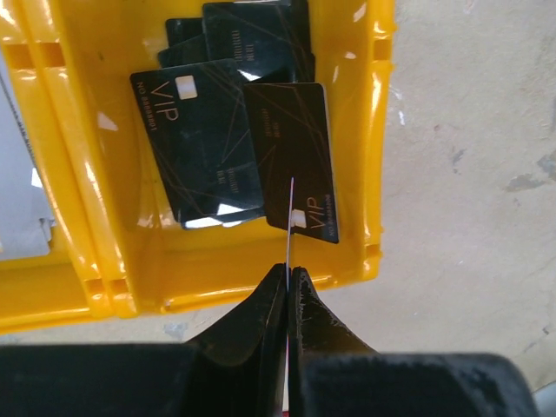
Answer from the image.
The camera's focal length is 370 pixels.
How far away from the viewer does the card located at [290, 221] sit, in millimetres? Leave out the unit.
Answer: 219
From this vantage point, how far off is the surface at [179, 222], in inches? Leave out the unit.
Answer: 9.0
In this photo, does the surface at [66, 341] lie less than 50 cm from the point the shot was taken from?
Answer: Yes
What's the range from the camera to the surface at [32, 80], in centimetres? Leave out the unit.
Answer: 12.5
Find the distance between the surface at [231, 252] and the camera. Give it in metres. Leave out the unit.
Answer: 0.237
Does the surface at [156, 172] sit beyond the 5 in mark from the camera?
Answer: Yes
